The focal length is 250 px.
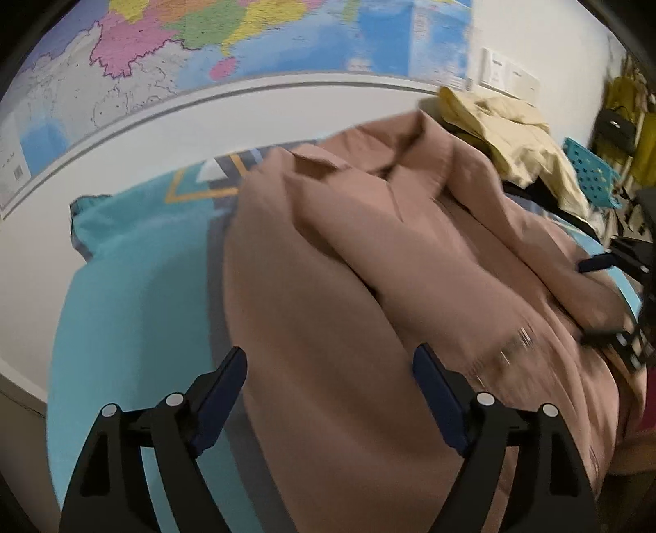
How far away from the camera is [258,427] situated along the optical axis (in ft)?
0.385

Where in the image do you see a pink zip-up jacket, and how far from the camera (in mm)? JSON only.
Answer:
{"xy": [369, 263], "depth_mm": 132}

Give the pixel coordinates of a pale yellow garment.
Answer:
(513, 135)

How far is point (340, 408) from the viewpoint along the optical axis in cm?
11.4

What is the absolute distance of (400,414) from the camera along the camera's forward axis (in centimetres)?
10.5

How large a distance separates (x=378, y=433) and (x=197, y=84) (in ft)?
1.247

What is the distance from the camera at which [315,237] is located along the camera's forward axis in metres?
0.146

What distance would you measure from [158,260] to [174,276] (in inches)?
1.79

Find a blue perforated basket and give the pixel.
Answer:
(591,168)

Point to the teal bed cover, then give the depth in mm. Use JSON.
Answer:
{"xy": [123, 312], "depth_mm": 206}

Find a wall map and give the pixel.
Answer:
(246,45)

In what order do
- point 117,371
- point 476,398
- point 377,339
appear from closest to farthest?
point 476,398 → point 377,339 → point 117,371

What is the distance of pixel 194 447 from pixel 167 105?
35.2 centimetres

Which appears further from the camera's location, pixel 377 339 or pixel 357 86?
pixel 357 86

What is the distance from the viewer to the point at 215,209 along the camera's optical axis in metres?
0.302

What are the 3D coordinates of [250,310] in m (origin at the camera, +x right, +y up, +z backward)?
(-0.044, -0.016, -0.146)

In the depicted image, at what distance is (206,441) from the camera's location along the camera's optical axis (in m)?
0.065

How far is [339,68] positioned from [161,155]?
27.0 centimetres

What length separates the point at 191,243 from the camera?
268mm

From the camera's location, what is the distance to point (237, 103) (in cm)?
25.0

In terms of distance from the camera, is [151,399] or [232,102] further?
[232,102]

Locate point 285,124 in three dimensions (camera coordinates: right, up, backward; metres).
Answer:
(-0.055, 0.224, -0.301)
